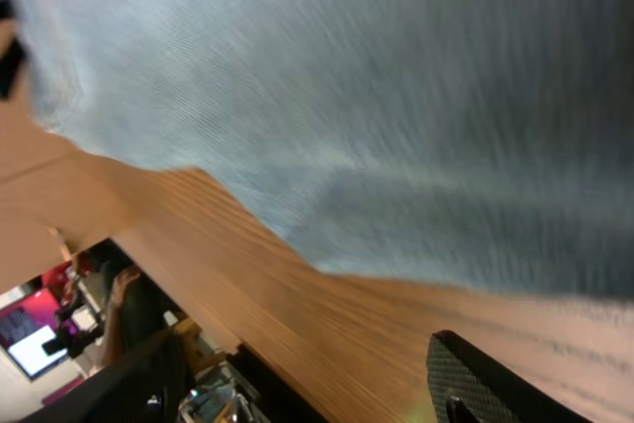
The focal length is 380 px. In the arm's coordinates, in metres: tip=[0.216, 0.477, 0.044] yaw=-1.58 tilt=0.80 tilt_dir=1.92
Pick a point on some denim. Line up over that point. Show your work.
Denim: pixel (404, 129)
Going straight down, the gripper lands at: (421, 241)
Offset right in the image ~ -0.013 m
Offset up in the image ~ 0.036 m
Image right, in the arm's axes = (cos(yaw), sin(yaw)) = (cos(-1.58), sin(-1.58)) = (-0.009, -1.000)
Image up, in the arm's axes = (-sin(yaw), cos(yaw)) = (1.000, -0.009)
Move = offset right * image right + offset up * image up = -0.013 * (-0.009, -1.000) + 0.036 * (1.000, -0.009) = (0.036, 0.013) m
New position = tip + move = (0.216, 0.477) + (0.036, 0.013) = (0.252, 0.490) m
Length of the move = sqrt(0.036**2 + 0.013**2) = 0.038 m
Lined up already (within 0.02 m)? 0.038 >= 0.02, so no
